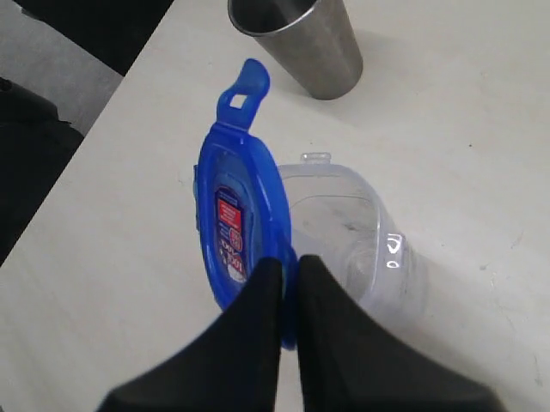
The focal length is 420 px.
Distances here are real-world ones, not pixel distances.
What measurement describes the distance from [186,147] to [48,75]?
1.906 m

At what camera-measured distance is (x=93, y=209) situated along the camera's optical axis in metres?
0.514

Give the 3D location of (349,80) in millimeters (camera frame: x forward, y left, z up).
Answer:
(391, -69, 100)

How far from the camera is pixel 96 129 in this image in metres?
0.562

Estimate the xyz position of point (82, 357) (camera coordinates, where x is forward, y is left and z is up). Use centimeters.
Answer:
(44.8, 20.1, -17.7)

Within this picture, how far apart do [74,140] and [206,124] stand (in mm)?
781

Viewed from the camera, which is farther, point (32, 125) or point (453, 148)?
point (32, 125)

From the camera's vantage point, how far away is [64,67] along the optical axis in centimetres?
199.7

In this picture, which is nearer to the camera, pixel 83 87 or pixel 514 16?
pixel 514 16

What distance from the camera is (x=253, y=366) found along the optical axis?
0.063m

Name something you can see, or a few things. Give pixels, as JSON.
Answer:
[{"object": "lid", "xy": [240, 223]}]

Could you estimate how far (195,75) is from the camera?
50.8cm

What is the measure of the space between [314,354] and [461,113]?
0.321 m

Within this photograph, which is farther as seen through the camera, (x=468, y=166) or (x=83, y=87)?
(x=83, y=87)

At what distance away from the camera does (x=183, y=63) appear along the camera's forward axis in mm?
526

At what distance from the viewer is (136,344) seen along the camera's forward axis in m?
0.422

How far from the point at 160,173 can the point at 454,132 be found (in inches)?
12.17

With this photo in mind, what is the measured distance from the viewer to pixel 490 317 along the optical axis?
0.967 ft
